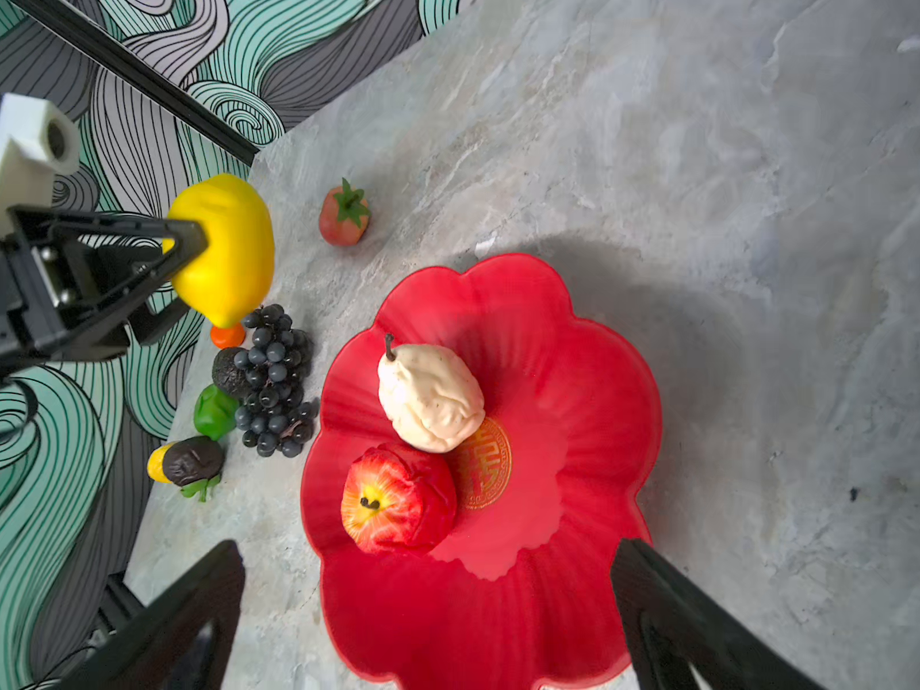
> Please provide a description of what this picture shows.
The picture shows a red, flower-shaped dish holding two artificial fruits on a grey marbled surface, with other imitation produce nearby and a mechanical gripper at the left beside a yellow fruit.
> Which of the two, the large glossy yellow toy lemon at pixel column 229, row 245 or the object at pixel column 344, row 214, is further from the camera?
object at pixel column 344, row 214
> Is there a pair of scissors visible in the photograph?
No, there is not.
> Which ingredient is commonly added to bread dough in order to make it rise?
Yeast
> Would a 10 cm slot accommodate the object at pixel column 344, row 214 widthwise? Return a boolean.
True
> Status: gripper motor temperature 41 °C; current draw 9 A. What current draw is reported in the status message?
9 A
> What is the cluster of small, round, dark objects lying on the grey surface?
It is a bunch of dark grapes, apparently artificial.
